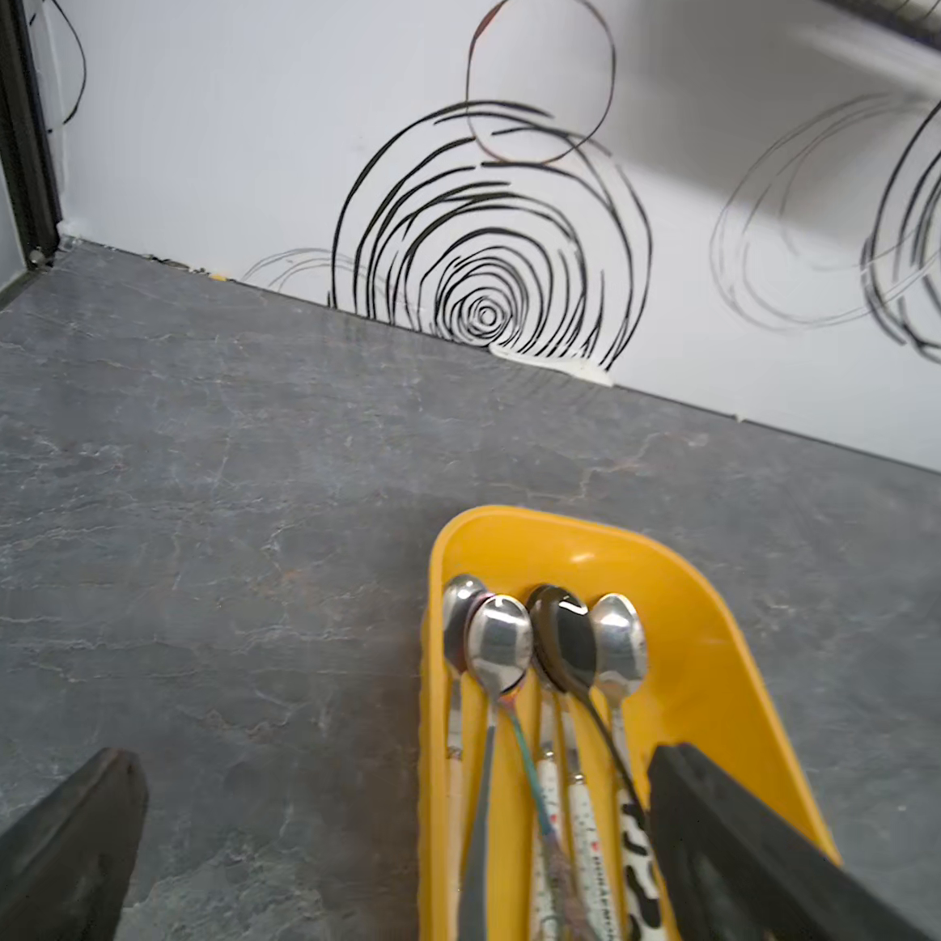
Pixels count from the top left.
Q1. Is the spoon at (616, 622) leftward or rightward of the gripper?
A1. Right.

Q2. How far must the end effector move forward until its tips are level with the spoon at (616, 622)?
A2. Approximately 17.9 cm.

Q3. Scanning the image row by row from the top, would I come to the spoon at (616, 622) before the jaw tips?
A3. Yes.

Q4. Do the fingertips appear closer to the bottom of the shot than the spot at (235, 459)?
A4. Yes.

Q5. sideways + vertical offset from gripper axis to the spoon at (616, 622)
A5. 13.0 cm to the right / 13.3 cm down.

